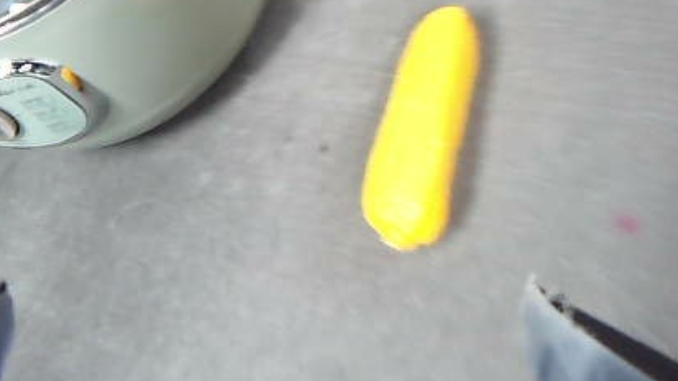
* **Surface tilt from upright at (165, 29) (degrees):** 2
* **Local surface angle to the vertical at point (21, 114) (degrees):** 6
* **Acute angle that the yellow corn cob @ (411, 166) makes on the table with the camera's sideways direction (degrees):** 76
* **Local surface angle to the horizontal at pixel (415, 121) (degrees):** 4
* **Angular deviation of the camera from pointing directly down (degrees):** 26
